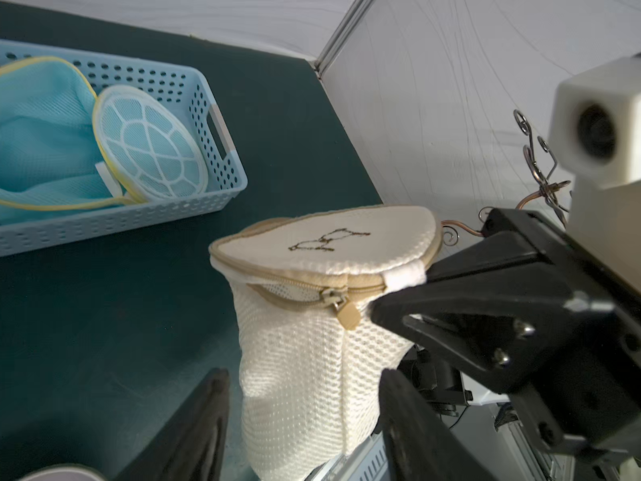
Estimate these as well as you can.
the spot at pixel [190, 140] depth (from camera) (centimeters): 44.0
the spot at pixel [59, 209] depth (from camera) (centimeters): 24.8
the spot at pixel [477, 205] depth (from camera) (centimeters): 64.3
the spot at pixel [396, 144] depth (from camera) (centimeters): 73.7
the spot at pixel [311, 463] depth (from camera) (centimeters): 19.1
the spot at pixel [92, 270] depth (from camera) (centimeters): 31.6
